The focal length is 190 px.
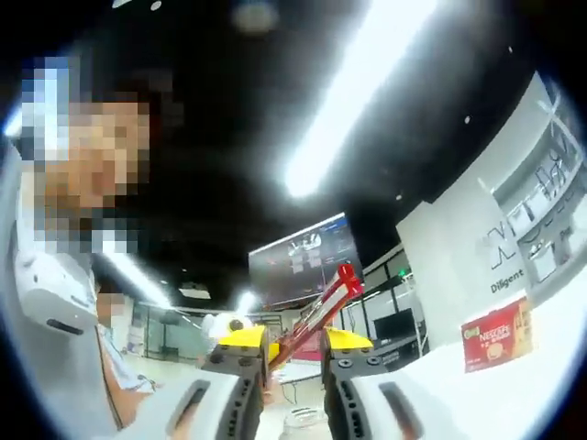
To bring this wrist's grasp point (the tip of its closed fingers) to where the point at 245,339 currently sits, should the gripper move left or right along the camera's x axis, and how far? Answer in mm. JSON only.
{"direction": "left", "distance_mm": 37}

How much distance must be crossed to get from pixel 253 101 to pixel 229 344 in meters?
1.80

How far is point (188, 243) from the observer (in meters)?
2.85

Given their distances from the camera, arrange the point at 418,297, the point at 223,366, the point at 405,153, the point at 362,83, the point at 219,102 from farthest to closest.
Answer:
the point at 418,297 → the point at 405,153 → the point at 219,102 → the point at 362,83 → the point at 223,366

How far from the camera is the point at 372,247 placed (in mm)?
3588

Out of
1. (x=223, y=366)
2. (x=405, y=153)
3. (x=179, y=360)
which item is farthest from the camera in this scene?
(x=179, y=360)

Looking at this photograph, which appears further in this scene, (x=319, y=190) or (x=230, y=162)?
(x=319, y=190)

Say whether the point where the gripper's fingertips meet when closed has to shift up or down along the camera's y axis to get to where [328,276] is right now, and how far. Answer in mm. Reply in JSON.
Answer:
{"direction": "down", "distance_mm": 109}

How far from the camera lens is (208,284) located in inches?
162.42

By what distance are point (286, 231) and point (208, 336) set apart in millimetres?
2680

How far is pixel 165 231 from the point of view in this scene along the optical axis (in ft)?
8.49

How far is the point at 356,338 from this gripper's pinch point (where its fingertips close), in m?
0.04

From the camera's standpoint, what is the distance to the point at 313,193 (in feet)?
7.67

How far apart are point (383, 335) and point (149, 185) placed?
4523 millimetres

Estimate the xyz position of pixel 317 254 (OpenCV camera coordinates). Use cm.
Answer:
(9.8, 7.6, 87.1)

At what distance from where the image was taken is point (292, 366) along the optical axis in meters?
0.74

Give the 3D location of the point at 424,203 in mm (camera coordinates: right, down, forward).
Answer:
(2001, -542, 2516)

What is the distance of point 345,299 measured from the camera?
0.10 m

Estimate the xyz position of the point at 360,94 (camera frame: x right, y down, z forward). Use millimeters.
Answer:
(495, -1094, 1121)

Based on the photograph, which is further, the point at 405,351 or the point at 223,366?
the point at 405,351

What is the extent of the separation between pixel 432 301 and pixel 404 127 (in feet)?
7.38

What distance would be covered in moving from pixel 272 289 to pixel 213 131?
155.9cm

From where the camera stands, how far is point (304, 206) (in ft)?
8.27

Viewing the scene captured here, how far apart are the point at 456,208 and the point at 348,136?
6.391 ft

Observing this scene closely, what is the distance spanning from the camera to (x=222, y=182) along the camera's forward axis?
2.06m

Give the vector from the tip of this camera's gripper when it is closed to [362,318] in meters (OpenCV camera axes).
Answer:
(1.649, 1.964, 4.208)

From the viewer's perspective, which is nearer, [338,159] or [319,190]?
[338,159]
